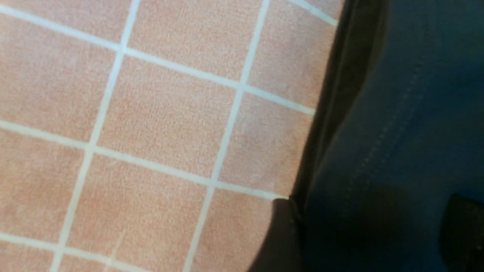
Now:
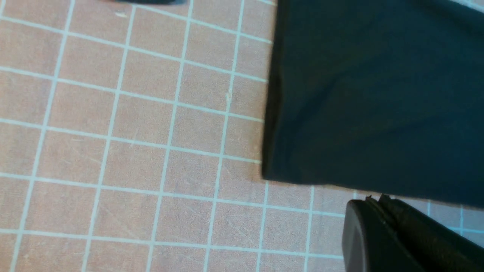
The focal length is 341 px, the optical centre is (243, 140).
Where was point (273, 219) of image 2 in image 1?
out of view
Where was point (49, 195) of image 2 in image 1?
out of view
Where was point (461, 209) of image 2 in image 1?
out of view
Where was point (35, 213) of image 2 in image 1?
out of view
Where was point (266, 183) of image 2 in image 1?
out of view
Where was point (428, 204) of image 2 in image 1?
out of view
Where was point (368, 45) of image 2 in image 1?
out of view
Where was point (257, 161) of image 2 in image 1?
out of view
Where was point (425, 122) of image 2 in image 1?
out of view
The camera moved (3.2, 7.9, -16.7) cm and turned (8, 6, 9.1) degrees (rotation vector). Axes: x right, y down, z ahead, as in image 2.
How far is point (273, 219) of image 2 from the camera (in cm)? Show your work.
Same point in image 1: out of view, so can't triangulate
Depth ≈ 32.4 cm
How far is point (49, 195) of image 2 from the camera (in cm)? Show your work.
Same point in image 1: out of view, so can't triangulate
Depth ≈ 26.9 cm
